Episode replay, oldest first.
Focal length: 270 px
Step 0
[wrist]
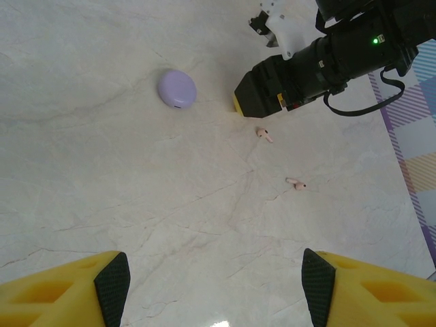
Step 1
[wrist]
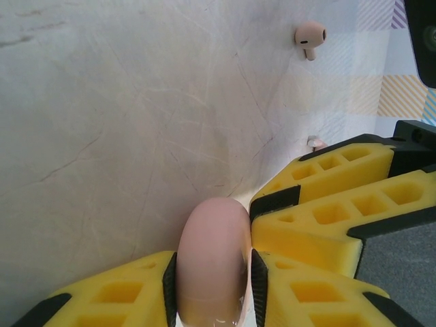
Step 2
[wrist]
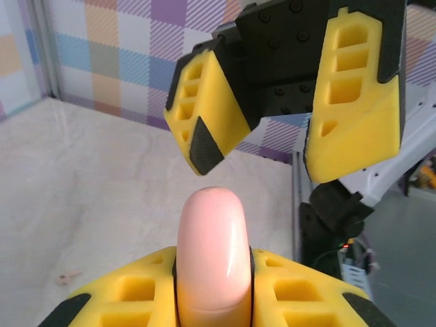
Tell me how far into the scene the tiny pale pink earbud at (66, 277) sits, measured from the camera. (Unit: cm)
38.0 cm
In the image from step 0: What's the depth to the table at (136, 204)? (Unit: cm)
28.0 cm
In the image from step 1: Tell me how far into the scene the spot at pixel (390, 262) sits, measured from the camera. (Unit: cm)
7.7 cm
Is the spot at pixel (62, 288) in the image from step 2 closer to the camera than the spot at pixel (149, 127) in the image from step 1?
No
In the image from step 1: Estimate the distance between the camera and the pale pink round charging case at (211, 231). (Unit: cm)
8.8 cm
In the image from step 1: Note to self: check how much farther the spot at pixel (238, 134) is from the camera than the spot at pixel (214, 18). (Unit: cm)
2.8 cm
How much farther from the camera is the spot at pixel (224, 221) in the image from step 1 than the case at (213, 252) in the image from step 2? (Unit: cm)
2.6 cm
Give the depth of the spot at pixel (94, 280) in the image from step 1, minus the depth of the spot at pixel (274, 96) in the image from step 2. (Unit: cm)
-9.9 cm
